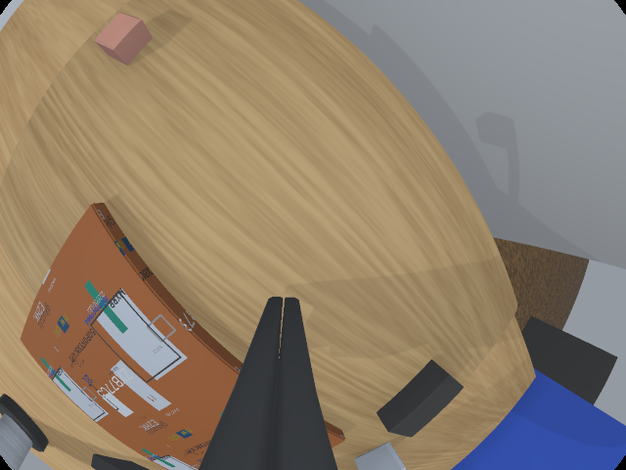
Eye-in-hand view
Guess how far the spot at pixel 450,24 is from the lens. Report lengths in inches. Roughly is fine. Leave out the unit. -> 8
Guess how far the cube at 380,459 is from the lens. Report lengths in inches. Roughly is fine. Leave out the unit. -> 5
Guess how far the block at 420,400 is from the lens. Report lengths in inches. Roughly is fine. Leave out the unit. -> 5
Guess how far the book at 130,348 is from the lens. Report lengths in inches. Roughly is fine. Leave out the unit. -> 3
